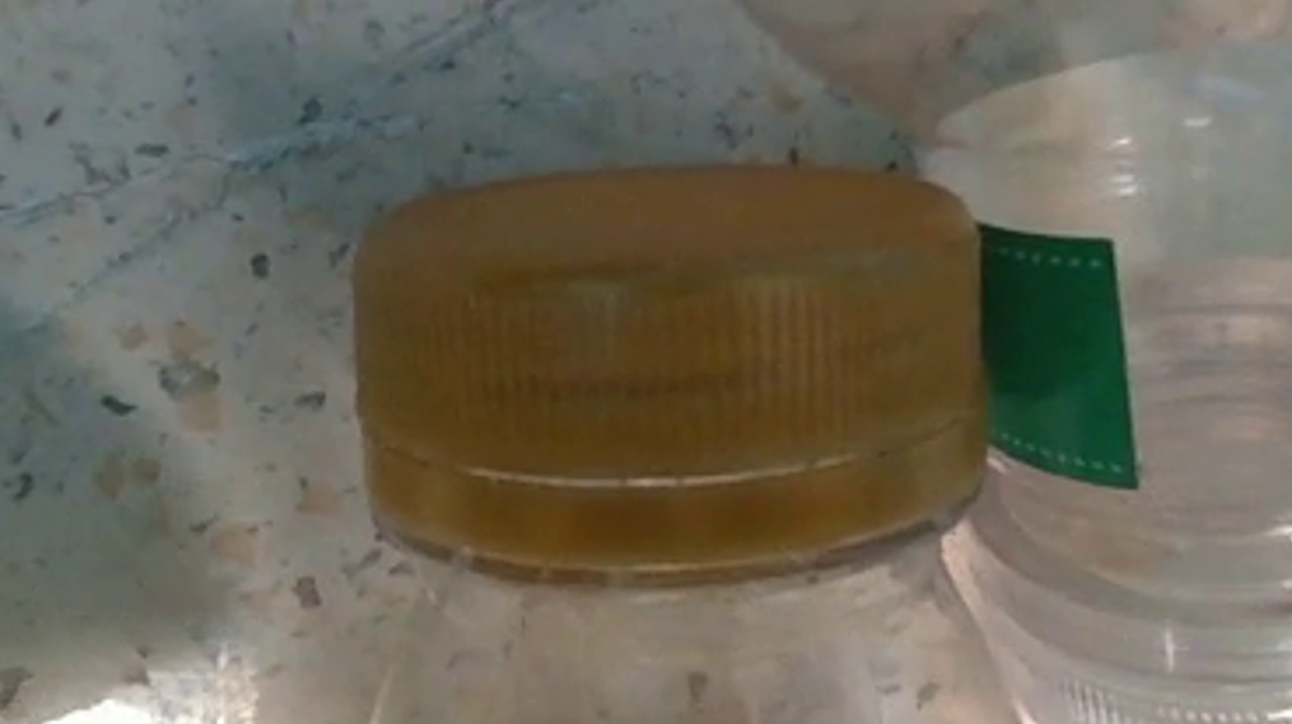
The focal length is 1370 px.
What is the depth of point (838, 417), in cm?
7.5
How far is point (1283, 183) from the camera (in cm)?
8.3
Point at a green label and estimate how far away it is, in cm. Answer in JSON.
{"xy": [1062, 362], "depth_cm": 8.9}
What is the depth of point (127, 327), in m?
0.097
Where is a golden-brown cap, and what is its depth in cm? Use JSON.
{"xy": [670, 365], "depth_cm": 7.1}
